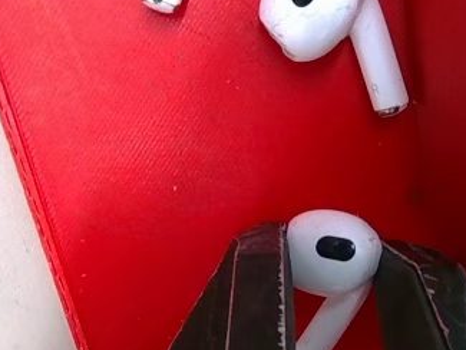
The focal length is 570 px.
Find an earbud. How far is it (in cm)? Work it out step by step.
Position in the image: (319, 0)
Edges: (306, 61), (380, 6)
Size in the image = sqrt((380 - 306)^2 + (61 - 6)^2) = 92 px
Real size ≈ 1.5 cm
Depth = focal length * real size / size in the image = 570 * 1.5 / 92 = 9.3 cm
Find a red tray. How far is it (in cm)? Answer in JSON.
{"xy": [165, 134], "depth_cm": 9.7}
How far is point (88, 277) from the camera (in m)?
0.103
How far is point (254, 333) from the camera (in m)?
0.066
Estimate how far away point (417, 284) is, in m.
0.079
